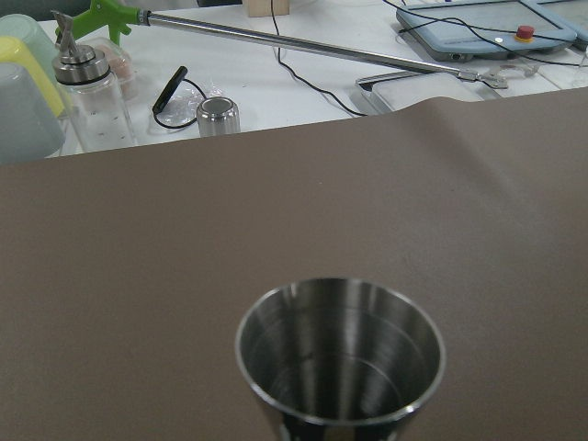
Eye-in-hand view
- At what distance from the camera does the point at (233,416) appear? Reply in plain English.
- Approximately 0.241 m.
- At what distance from the camera does the point at (183,204) appear? Reply in plain English.
- Approximately 0.364 m.
- At what distance from the camera does the point at (274,56) appear? Reply in plain English.
- Approximately 0.808 m.
- At what distance from the camera does the point at (164,96) appear? Reply in plain English.
- Approximately 0.625 m.
- At what distance from the camera does the point at (272,292) appear? Reply in plain English.
- Approximately 0.183 m.
- At what distance from the camera does the point at (262,140) appear? Reply in plain English.
- Approximately 0.432 m.
- How far does the camera sit from the point at (115,327)? Reply in plain English.
- Maybe 0.280 m.
